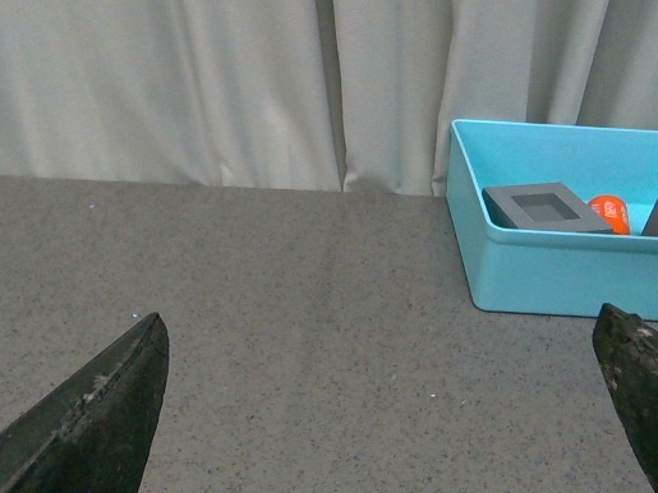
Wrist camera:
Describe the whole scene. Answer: A speckled grey-brown surface stretches back to a pale grey curtain, and most of it is bare. On the right is a light blue bin with a grey block that has a square recess, an orange-red object and part of another dark object inside. Two dark gripper fingers reach in from the lower left and right edges.
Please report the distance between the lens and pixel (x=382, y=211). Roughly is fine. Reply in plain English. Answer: Looking through the camera, pixel (x=382, y=211) is about 65 centimetres away.
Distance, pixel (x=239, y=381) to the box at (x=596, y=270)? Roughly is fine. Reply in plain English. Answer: The estimated distance from the box at (x=596, y=270) to pixel (x=239, y=381) is 32 centimetres.
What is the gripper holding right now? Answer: The gripper isn't holding anything.
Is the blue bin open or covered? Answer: The blue bin is open at the top.
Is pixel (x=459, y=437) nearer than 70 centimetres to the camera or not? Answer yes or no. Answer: yes
